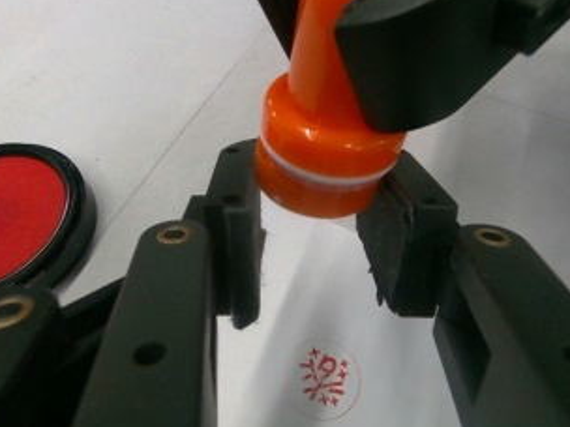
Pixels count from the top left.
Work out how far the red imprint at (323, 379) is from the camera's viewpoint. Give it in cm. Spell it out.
thirteen centimetres
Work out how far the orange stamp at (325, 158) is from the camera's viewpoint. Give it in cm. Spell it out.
eight centimetres
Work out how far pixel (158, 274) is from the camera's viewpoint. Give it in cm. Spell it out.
six centimetres
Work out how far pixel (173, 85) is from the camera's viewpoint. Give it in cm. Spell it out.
nineteen centimetres
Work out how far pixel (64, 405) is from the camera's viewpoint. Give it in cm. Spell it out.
six centimetres
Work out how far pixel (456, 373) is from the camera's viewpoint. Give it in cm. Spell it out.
seven centimetres
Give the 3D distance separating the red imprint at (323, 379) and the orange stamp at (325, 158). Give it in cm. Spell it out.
eight centimetres
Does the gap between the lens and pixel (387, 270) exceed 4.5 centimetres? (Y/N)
Y
